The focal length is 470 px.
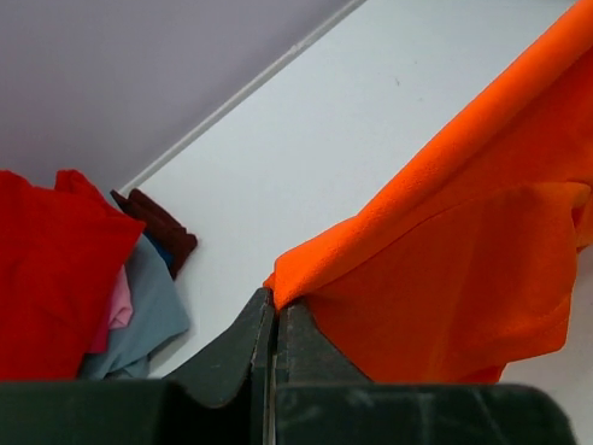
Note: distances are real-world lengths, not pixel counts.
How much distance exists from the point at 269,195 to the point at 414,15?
380 mm

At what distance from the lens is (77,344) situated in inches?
21.05

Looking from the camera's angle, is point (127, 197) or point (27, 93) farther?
point (127, 197)

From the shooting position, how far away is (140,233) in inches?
22.93

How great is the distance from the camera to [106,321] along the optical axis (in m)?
0.56

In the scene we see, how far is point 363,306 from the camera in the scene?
0.15m

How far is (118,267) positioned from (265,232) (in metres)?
0.20

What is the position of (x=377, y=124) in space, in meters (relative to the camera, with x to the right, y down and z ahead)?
(0.116, -0.139, 0.679)

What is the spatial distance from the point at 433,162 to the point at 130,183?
0.75 m

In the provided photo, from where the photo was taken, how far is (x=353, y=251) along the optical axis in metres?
0.13

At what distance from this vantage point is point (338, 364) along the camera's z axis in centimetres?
8.4

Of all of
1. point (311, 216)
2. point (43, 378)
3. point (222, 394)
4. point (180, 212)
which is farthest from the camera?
point (180, 212)

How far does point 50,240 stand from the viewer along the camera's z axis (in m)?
0.56

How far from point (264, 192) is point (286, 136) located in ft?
0.33

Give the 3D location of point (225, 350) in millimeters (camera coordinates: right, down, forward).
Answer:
(-14, 25, 92)

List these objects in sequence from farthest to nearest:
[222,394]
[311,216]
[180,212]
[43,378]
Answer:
1. [180,212]
2. [311,216]
3. [43,378]
4. [222,394]

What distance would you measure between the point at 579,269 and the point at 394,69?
394 millimetres

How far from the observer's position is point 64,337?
0.53 meters

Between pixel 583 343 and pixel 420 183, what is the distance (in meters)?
0.43

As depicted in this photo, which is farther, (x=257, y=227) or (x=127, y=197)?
(x=127, y=197)

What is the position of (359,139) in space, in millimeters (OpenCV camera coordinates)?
(90, -118, 677)

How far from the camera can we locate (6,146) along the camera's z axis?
2.193 ft
